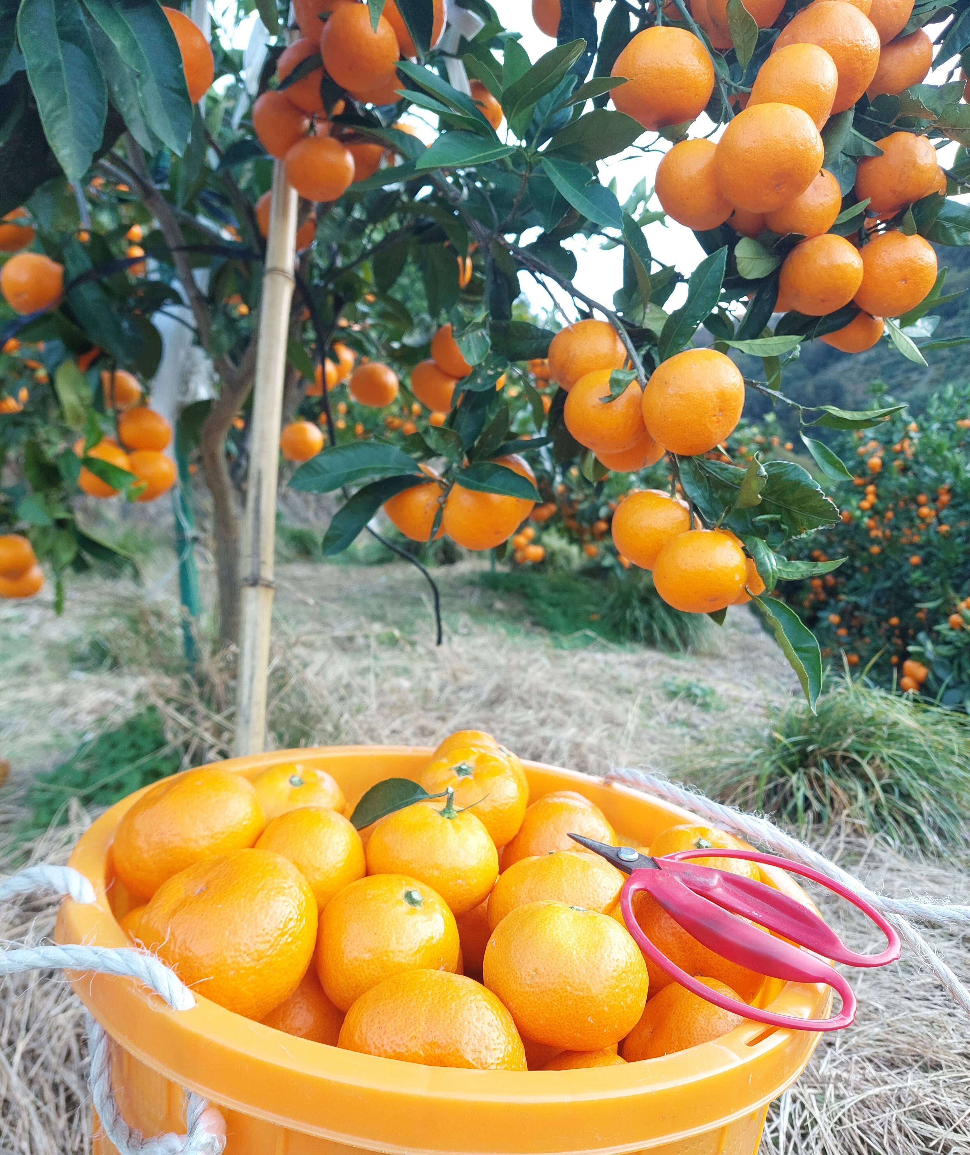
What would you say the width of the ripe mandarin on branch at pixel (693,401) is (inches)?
2.3
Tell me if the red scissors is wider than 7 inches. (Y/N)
N
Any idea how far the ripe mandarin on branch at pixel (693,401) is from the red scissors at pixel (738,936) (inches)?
11.1
